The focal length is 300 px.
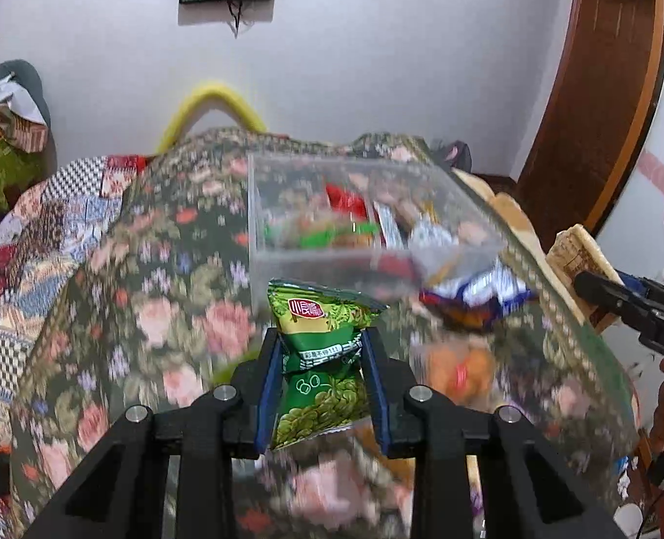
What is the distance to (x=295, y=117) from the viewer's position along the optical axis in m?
1.322

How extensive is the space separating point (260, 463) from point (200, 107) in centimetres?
140.7

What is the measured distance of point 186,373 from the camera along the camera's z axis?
0.696 feet

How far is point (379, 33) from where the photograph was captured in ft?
3.555

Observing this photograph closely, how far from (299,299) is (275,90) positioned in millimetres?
1390

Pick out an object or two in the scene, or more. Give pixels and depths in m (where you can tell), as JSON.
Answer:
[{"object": "blue-white packet", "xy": [480, 291], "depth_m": 0.251}, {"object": "block", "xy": [578, 257]}, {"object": "green snack packet", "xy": [321, 335], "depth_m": 0.103}, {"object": "clear plastic box", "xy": [275, 247]}]

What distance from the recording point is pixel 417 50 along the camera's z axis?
1.182 metres

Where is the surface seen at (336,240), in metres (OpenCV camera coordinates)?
(0.003, -0.023, 0.236)

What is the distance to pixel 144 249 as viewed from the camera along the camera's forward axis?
0.286m

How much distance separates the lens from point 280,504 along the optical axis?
0.151 meters

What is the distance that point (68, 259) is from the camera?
530 millimetres

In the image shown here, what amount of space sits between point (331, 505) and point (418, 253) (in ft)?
0.678

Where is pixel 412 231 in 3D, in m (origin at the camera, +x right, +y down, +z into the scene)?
(0.088, -0.041, 0.317)

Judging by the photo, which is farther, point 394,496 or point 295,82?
point 295,82

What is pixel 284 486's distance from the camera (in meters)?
0.161

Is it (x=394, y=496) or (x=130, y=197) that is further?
(x=130, y=197)

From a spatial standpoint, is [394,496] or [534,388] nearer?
[394,496]

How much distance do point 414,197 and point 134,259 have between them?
1.181ft
